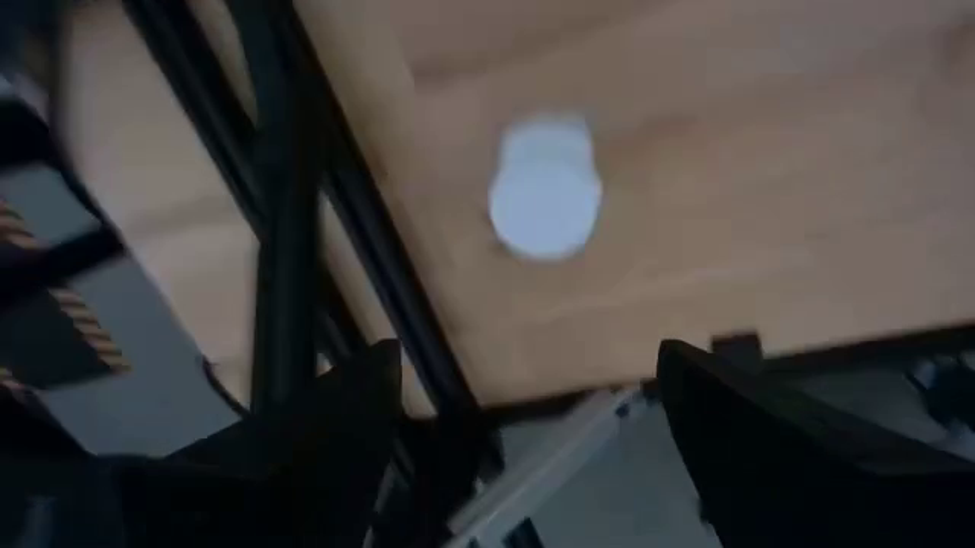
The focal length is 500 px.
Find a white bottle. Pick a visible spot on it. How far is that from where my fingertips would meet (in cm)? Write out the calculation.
Where the fingertips would meet: pixel (536, 364), depth ≈ 11.0 cm
White bottle: pixel (546, 189), depth ≈ 17.9 cm
Ahead = object depth − fingertip depth = 17.9 − 11.0 = 6.9 cm
Right of the fingertips ≈ 1.0 cm
Down from the fingertips ≈ -5.1 cm
Total distance = √(ahead² + right² + down²) = √(6.9² + 1.0² + (-5.1)²) = 8.6 cm
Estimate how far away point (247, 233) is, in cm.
30.2
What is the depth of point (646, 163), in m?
0.248
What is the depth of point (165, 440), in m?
0.412
